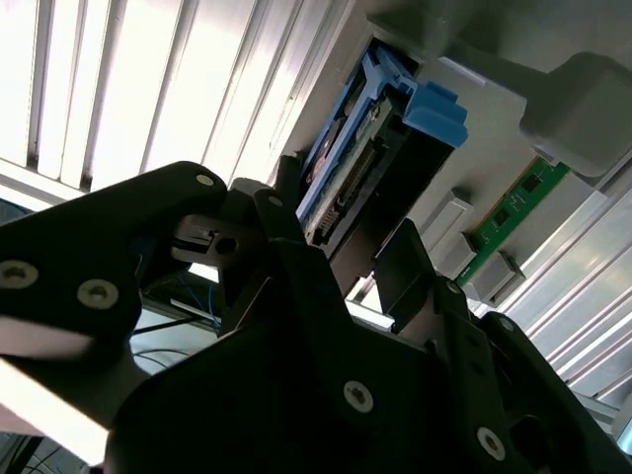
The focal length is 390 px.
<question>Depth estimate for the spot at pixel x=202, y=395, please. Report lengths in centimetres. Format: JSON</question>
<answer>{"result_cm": 6.0}</answer>
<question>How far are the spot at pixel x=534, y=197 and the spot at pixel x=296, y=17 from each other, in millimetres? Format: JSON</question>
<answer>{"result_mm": 185}</answer>
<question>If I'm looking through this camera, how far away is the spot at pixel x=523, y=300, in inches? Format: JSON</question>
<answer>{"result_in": 13.1}</answer>
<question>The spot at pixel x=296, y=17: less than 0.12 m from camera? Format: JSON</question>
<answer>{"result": false}</answer>
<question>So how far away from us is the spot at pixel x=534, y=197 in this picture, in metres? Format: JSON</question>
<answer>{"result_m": 0.248}</answer>
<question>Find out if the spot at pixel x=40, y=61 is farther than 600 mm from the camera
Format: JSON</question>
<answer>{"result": false}</answer>
